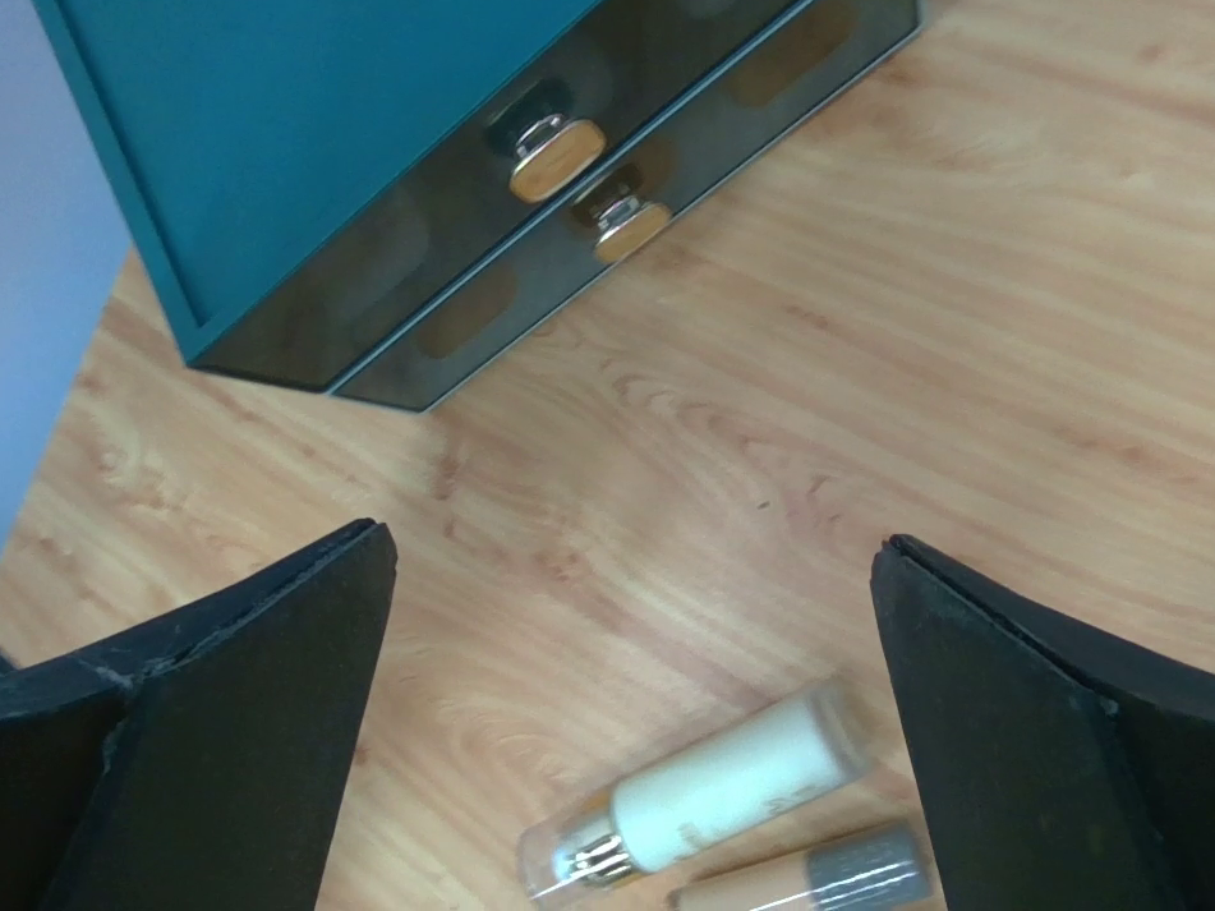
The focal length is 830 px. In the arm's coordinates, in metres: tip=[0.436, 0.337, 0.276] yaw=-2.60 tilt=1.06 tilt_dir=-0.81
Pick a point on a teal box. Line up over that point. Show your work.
Teal box: pixel (380, 148)
Going straight down, the gripper lands at: (839, 554)
Error right in the image ≈ -0.136 m
Error up in the image ≈ 0.150 m
Image right, in the arm's axes = (cos(yaw), sin(yaw)) = (cos(-2.60), sin(-2.60)) = (-0.857, -0.516)
Image up, in the arm's axes = (-sin(yaw), cos(yaw)) = (0.516, -0.857)
Move = error right * image right + error up * image up = -0.136 * (-0.857, -0.516) + 0.150 * (0.516, -0.857) = (0.194, -0.058) m
New position = tip + move = (0.436, 0.337) + (0.194, -0.058) = (0.630, 0.279) m
Distance to move = sqrt(0.194^2 + (-0.058)^2) = 0.202 m
Lined up before the move (within 0.02 m)? 0.202 >= 0.02, so no
